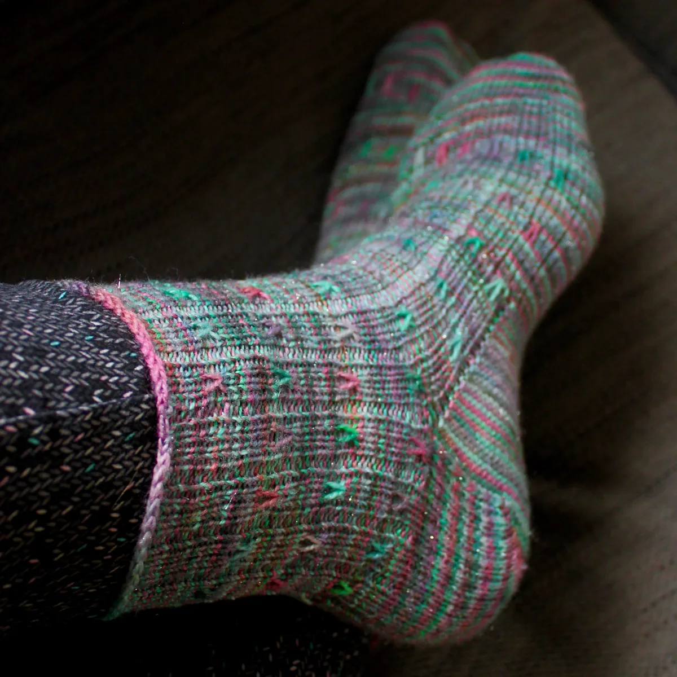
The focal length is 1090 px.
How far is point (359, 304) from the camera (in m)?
0.401
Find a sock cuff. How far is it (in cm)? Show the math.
Pixel: (161, 432)
Edges: (118, 297), (126, 609)
Apparent size = sqrt((126 - 118)**2 + (609 - 297)**2) = 312 px
Physical size ~ 9.3 cm
Distance = focal length * physical size / apparent size = 1090 * 9.3 / 312 = 32.5 cm
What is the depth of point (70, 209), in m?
0.491
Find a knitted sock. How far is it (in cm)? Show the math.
Pixel: (372, 383)
Edges: (214, 599), (575, 91)
Apparent size = sqrt((575 - 214)**2 + (599 - 91)**2) = 623 px
Physical size ~ 23.0 cm
Distance = focal length * physical size / apparent size = 1090 * 23.0 / 623 = 40.2 cm
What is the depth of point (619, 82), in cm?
54.9
